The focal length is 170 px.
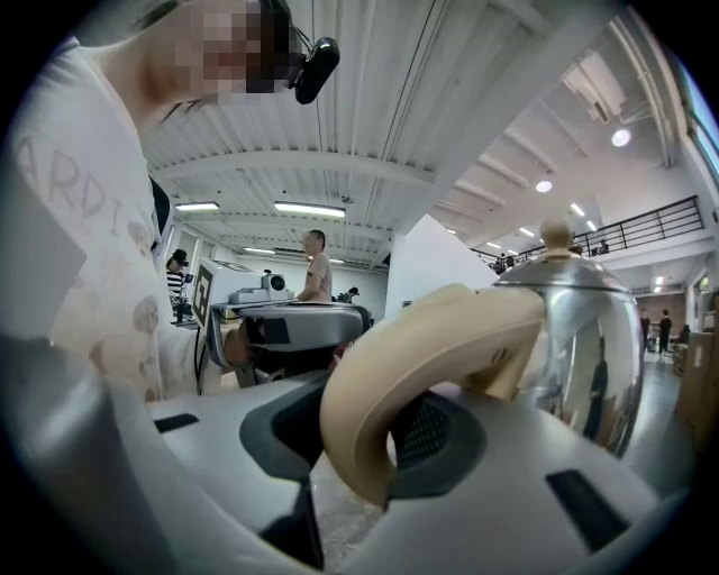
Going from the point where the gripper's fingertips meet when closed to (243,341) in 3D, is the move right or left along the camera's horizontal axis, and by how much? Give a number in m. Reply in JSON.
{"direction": "left", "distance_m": 0.104}

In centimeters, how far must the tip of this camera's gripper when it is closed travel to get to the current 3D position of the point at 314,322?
3.8

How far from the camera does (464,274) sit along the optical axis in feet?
13.14

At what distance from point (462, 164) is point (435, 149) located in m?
0.38

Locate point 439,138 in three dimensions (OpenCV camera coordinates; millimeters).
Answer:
(826, -1576, 1363)

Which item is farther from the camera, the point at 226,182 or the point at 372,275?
the point at 372,275

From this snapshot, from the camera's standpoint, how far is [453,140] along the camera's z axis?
1323 millimetres

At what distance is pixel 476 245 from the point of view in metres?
7.05

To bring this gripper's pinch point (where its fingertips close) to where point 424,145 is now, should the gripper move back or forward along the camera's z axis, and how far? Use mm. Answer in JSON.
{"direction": "forward", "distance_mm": 1395}

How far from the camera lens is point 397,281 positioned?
345.4cm

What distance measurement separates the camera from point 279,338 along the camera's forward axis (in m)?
0.11

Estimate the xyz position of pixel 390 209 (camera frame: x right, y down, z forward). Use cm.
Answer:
(52.2, -142.1, 291.4)

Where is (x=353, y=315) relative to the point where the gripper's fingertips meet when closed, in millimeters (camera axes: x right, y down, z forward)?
(1, -34, 7)

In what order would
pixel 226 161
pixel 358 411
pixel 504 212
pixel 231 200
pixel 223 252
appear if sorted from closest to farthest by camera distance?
1. pixel 358 411
2. pixel 226 161
3. pixel 231 200
4. pixel 223 252
5. pixel 504 212

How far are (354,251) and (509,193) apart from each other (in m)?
6.58

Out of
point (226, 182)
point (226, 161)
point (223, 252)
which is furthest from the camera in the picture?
point (223, 252)

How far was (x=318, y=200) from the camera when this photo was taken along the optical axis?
2.84 meters

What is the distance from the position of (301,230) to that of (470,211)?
23.829ft

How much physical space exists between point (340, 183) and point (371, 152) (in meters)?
0.77

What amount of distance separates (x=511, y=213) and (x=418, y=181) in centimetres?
681.5

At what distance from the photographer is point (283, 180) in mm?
2304

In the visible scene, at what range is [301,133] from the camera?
4.802ft

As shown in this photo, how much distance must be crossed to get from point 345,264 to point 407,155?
4.26m

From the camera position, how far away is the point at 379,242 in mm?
4471

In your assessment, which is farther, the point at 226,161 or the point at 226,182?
the point at 226,182

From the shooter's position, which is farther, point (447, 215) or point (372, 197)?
point (447, 215)

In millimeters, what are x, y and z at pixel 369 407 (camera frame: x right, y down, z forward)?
(3, 56, 70)
